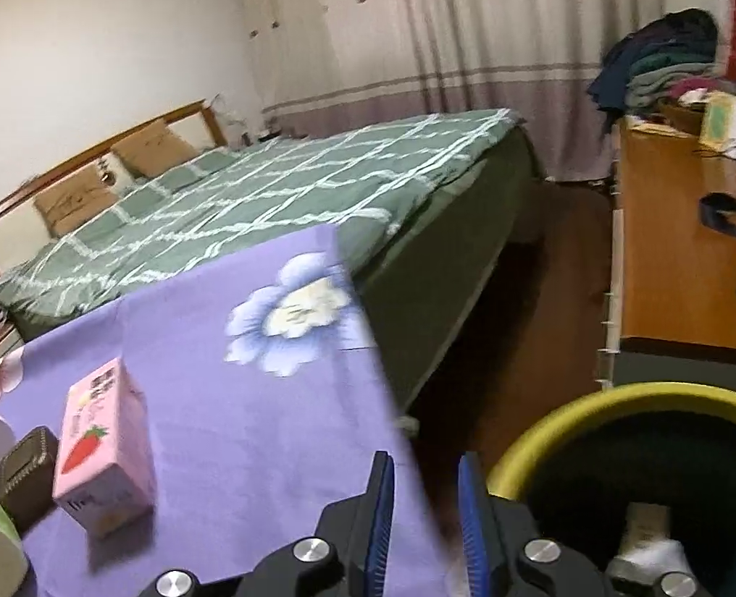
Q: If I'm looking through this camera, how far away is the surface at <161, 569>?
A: Looks like 0.171 m.
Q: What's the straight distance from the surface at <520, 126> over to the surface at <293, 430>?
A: approx 1.975 m
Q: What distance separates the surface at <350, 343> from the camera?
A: Roughly 0.282 m from the viewpoint.
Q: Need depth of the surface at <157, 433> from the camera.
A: The surface at <157, 433> sits about 0.263 m away.
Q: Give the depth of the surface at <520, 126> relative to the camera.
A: Close to 1.851 m.
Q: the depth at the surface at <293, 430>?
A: About 0.231 m from the camera.
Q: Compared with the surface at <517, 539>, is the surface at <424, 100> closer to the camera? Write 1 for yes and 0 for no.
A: 0
